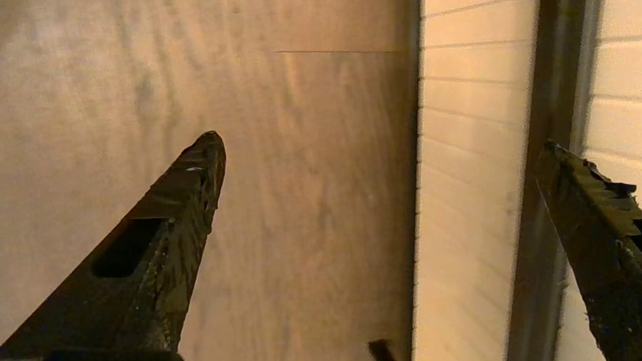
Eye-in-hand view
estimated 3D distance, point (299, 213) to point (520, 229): 28 cm.
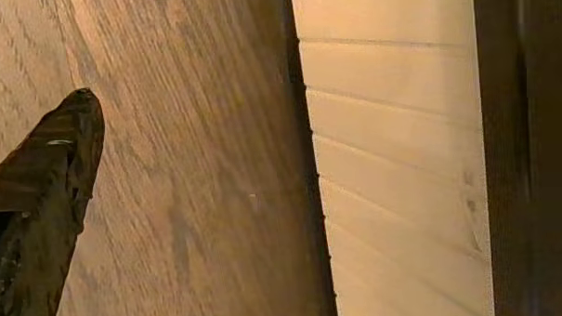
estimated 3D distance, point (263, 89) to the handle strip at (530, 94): 27 cm.
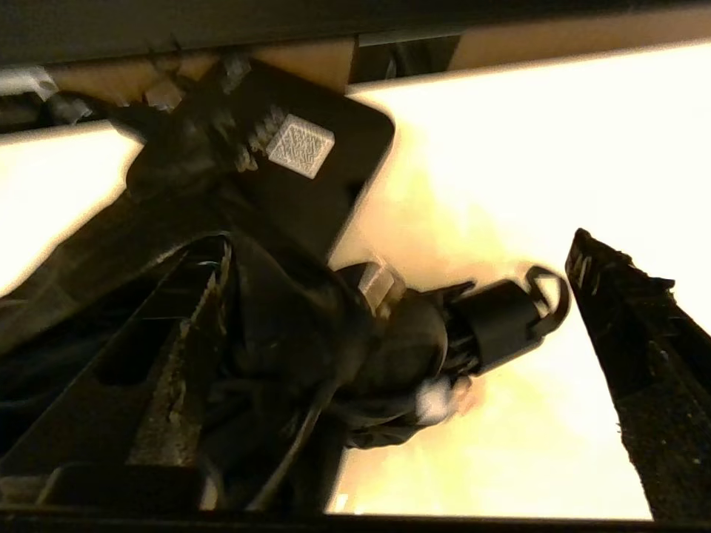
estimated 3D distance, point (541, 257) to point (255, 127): 16 cm.
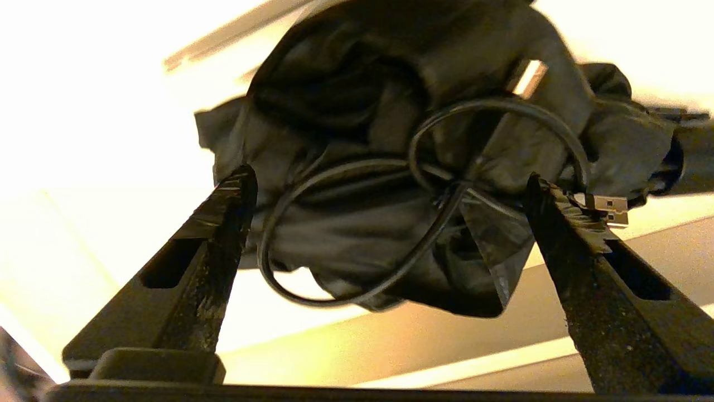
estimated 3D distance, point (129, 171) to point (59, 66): 7 cm.
